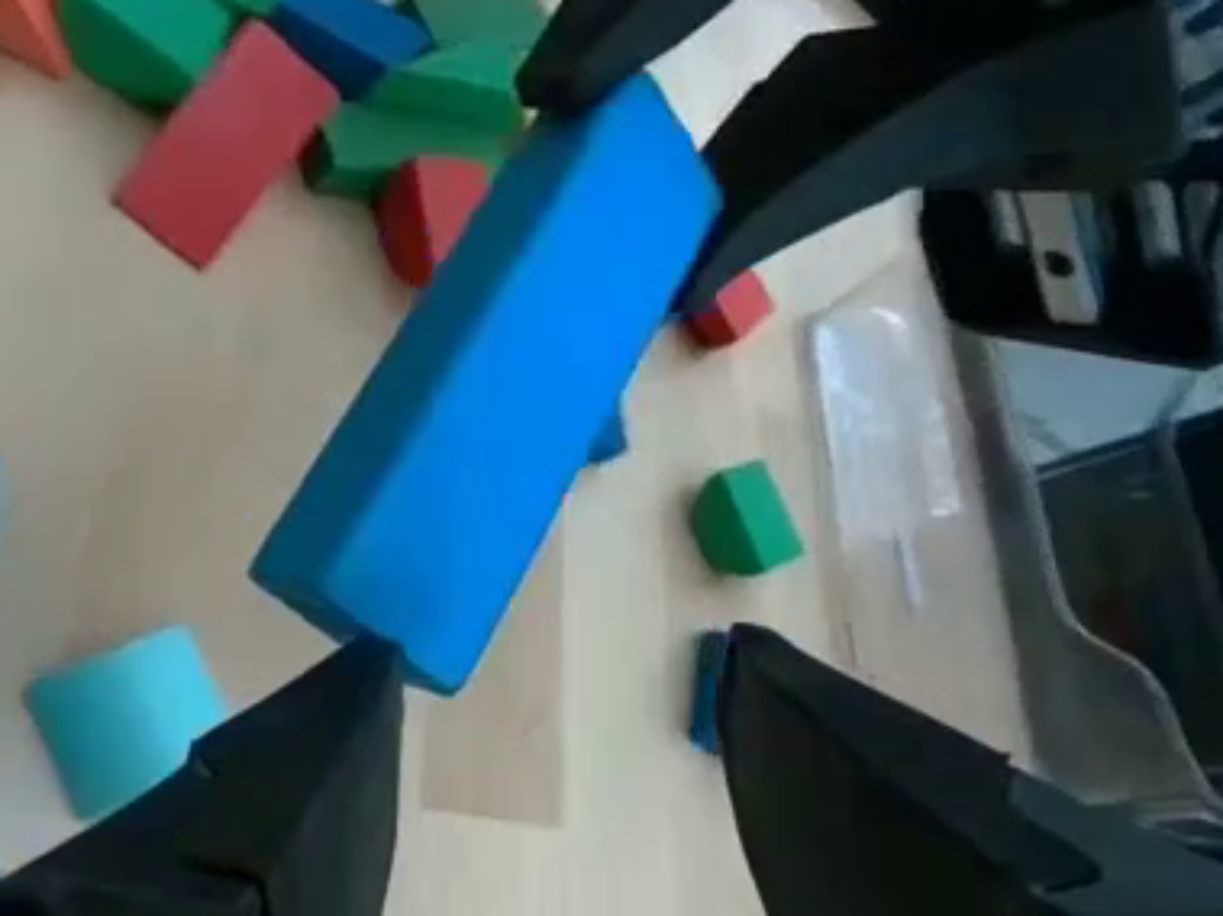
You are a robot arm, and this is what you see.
Drawing a vertical divider line midway between the blue block at pixel (417,514) and the green cube at pixel (750,540), which side of it is the green cube at pixel (750,540) on, left or right? Right
Counting objects from the left edge of the photo, would the blue block at pixel (417,514) be counted before the green cube at pixel (750,540)? Yes
If the gripper traveled in a straight line from the camera to each object, which trip would be longer, the green cube at pixel (750,540) or the blue block at pixel (417,514)? The green cube
